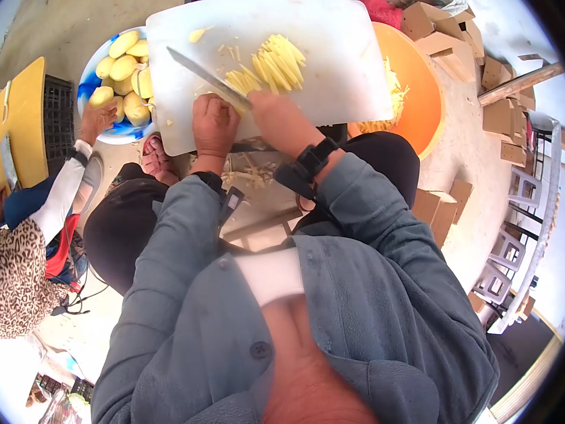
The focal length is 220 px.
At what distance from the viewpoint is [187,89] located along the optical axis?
0.353 m

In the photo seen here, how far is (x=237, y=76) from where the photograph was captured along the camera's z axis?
359mm

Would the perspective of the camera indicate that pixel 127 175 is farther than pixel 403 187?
Yes

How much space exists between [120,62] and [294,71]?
506 mm

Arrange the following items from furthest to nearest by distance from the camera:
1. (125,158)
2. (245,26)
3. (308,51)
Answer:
(125,158) > (308,51) > (245,26)

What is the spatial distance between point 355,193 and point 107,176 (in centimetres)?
77.1

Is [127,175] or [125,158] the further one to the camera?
[125,158]

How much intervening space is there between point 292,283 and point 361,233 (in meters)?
0.161

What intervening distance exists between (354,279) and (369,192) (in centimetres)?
14.1

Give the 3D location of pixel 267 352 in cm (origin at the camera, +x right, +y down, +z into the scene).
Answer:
(-0.8, 10.2, 13.3)

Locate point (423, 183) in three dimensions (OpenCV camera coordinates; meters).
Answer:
(0.746, -0.143, 0.954)

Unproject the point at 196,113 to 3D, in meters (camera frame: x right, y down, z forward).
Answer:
(-0.149, -0.174, 0.333)

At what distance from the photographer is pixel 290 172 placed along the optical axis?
326 millimetres

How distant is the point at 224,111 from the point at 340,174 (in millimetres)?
246

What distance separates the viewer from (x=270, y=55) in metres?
0.352

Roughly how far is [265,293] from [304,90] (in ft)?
1.320

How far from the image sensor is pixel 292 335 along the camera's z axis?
169 mm

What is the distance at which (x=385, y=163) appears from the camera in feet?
1.112

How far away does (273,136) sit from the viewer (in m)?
0.301

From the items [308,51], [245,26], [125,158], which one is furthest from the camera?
[125,158]

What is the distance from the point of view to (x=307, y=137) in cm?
28.9

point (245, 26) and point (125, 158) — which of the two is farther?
point (125, 158)

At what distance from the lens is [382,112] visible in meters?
0.470
